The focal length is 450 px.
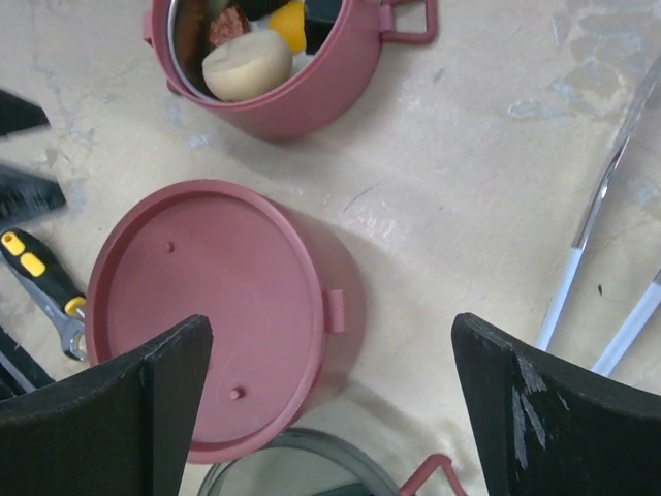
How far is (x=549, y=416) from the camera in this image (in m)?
0.084

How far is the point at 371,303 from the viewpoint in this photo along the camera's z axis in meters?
0.302

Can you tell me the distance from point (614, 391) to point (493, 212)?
0.208 m

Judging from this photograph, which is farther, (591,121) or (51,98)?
(51,98)

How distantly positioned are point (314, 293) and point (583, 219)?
16.1 centimetres

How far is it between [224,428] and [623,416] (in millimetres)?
207

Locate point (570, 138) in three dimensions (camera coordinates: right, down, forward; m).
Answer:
(0.145, -0.066, 0.268)

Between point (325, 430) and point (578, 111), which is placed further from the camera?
point (325, 430)

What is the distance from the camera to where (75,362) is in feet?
1.281

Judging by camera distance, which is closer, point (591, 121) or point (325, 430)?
point (591, 121)

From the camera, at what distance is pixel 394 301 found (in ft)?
0.976

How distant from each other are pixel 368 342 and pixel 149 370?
0.703ft

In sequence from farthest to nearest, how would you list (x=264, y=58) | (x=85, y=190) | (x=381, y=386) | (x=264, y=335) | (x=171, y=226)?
(x=85, y=190)
(x=381, y=386)
(x=264, y=58)
(x=171, y=226)
(x=264, y=335)

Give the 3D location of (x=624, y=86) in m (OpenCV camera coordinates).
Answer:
(0.173, -0.095, 0.260)

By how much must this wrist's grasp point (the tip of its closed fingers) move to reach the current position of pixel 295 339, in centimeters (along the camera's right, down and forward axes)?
(-1.8, 1.7, 7.6)

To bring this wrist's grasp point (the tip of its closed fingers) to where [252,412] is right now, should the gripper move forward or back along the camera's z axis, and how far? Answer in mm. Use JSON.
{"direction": "forward", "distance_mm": 81}

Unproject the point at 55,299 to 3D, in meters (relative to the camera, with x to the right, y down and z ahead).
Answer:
(-0.234, 0.043, 0.381)

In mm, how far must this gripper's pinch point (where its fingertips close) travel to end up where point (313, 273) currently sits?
73

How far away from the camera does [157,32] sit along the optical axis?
30.5cm

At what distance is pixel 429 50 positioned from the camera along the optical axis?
303 millimetres

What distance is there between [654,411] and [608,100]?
25.2 cm

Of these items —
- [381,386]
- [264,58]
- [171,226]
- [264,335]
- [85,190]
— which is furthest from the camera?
[85,190]

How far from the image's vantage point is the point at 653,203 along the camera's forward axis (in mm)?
250

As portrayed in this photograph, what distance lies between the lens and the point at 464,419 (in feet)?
0.906

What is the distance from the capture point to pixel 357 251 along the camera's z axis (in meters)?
0.309

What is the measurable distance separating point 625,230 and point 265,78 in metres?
0.231

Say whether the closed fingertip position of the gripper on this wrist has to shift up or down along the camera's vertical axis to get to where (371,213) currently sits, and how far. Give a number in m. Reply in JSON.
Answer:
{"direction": "up", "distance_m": 0.052}
